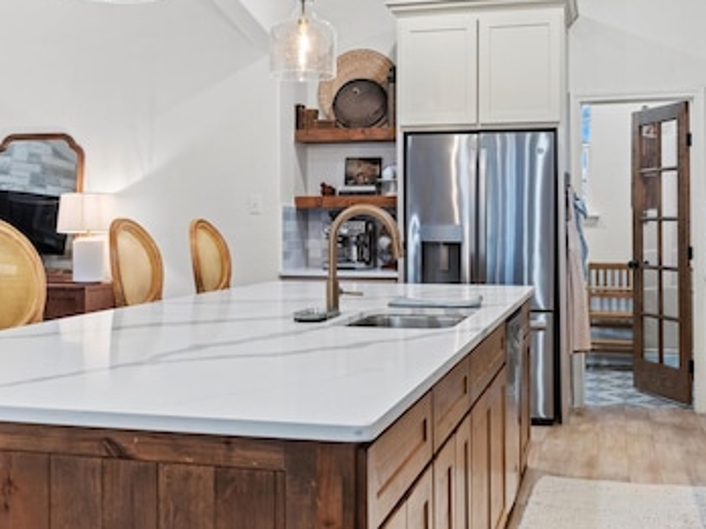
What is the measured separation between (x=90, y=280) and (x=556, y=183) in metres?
2.86

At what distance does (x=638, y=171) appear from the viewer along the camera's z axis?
6.27 m

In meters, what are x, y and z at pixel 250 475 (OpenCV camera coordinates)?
(-0.16, 0.33, 1.45)

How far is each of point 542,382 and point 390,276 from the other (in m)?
1.07

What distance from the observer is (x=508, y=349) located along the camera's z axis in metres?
3.37

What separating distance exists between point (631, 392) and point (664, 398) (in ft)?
1.26

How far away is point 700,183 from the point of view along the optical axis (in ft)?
18.4

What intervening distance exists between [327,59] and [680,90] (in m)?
2.70

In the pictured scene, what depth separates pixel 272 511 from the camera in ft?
4.72

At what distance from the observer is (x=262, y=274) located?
19.1ft

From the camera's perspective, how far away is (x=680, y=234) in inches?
226

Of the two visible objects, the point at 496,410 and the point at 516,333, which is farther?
the point at 516,333

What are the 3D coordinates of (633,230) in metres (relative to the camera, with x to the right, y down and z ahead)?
(1.93, -0.24, 6.34)

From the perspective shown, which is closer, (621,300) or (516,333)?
(516,333)

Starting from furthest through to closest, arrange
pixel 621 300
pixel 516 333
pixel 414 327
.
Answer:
pixel 621 300 > pixel 516 333 > pixel 414 327

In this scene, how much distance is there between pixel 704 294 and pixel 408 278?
183 cm

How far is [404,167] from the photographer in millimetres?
5422

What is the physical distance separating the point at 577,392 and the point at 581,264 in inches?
33.6

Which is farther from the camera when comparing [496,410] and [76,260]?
[76,260]

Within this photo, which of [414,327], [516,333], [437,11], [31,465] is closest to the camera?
[31,465]

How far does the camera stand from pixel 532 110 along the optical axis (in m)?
5.25

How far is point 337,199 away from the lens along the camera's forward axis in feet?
18.8

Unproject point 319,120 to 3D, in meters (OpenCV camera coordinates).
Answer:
(-0.22, -0.94, 5.96)
